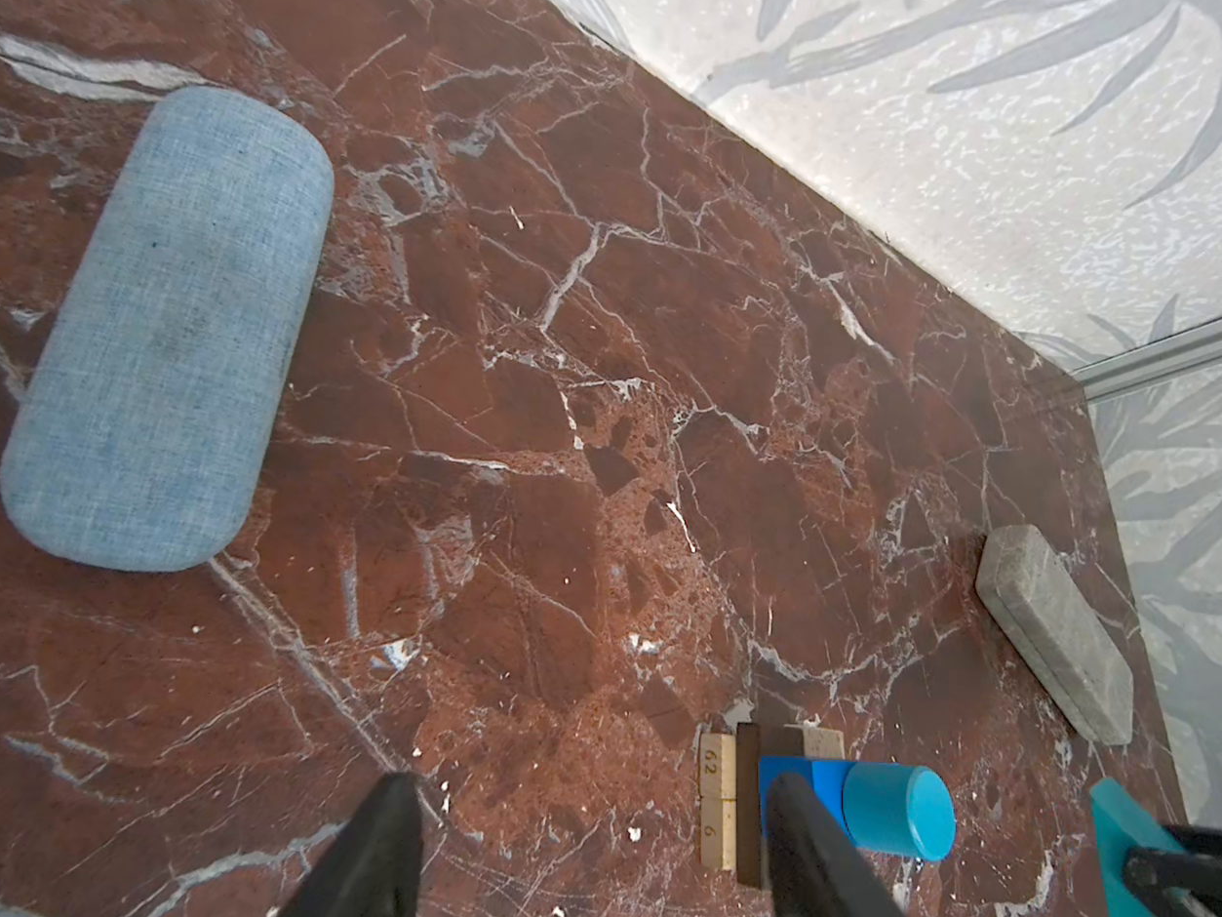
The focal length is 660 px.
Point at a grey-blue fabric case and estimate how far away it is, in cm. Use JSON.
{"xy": [160, 378], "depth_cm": 18.9}
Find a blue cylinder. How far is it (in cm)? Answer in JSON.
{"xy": [894, 801], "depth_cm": 24.7}
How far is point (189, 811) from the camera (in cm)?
19.5
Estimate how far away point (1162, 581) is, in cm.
69.3
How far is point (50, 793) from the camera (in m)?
0.18
